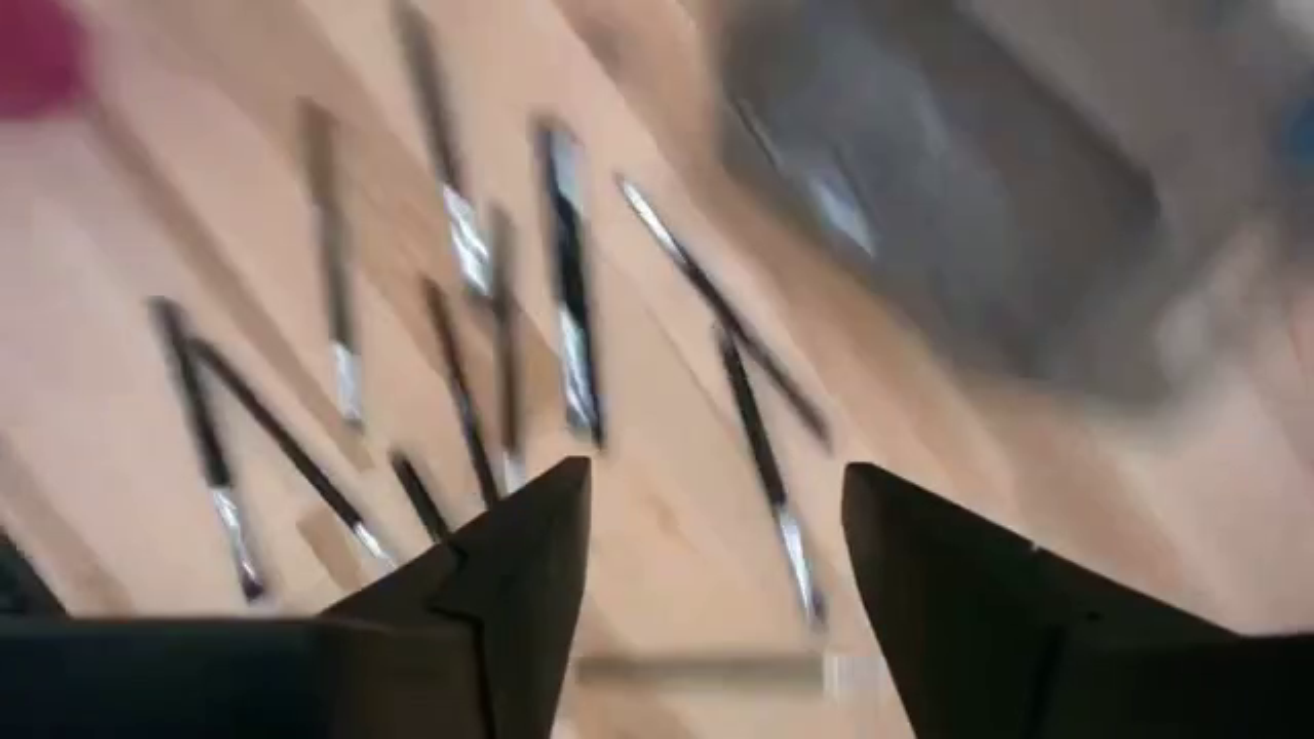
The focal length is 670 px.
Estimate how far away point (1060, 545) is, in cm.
29.2
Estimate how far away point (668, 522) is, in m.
0.29
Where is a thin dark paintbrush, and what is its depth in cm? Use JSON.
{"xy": [167, 315], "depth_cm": 28.0}
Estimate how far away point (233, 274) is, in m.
0.28
